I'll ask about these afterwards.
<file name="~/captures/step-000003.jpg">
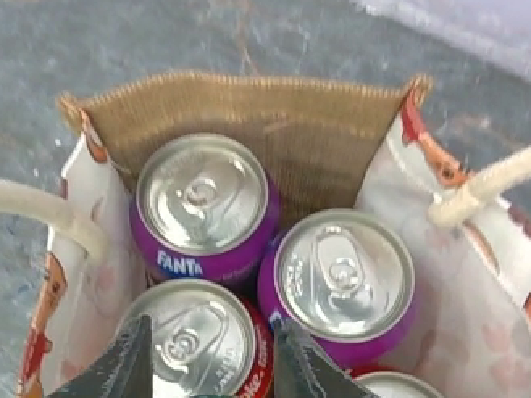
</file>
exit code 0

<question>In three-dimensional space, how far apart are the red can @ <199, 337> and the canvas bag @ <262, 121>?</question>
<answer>Roughly 9.0 centimeters.</answer>
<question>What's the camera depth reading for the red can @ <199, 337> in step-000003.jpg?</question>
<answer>Close to 23.3 centimeters.</answer>
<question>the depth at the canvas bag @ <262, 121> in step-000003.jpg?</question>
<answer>That's 26.0 centimeters.</answer>
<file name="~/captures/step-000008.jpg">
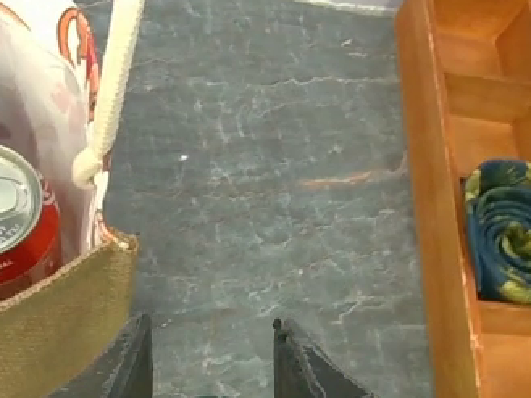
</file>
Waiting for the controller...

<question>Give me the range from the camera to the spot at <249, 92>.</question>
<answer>45.8 centimeters or so.</answer>
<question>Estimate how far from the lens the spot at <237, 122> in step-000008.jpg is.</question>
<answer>I'd say 44.2 centimeters.</answer>
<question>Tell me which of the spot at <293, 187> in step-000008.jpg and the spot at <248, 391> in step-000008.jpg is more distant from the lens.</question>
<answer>Probably the spot at <293, 187> in step-000008.jpg.</answer>
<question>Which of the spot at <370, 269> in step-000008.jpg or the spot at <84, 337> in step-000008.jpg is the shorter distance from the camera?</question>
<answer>It looks like the spot at <84, 337> in step-000008.jpg is nearer.</answer>
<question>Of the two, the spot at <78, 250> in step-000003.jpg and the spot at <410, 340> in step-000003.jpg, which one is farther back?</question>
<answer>The spot at <410, 340> in step-000003.jpg is further away.</answer>
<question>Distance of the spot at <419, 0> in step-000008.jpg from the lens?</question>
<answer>About 48.6 centimeters.</answer>
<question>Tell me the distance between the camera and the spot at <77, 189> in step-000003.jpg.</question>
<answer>23.0 centimeters.</answer>
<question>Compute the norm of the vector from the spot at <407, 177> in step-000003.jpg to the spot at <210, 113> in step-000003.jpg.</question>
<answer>It's about 8.2 centimeters.</answer>
